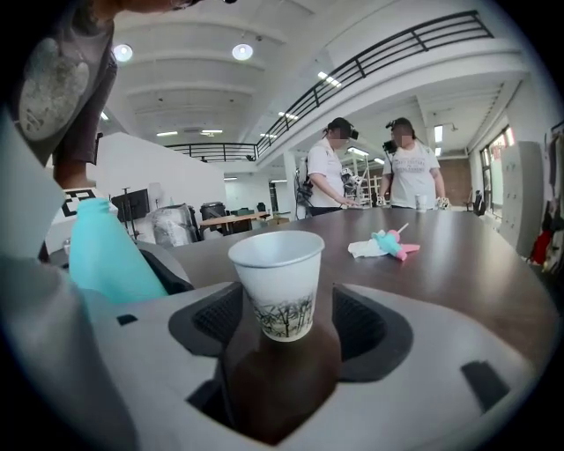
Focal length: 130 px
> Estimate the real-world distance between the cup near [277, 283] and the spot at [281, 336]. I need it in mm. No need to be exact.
64mm.
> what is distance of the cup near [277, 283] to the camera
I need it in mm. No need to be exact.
78mm.
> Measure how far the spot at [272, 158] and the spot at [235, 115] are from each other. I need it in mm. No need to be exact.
2137mm.
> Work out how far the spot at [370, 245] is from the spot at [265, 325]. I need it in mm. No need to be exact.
237mm.
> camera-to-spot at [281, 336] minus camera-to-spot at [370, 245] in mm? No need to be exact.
-141mm.
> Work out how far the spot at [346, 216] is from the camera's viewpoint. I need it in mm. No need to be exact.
650mm.
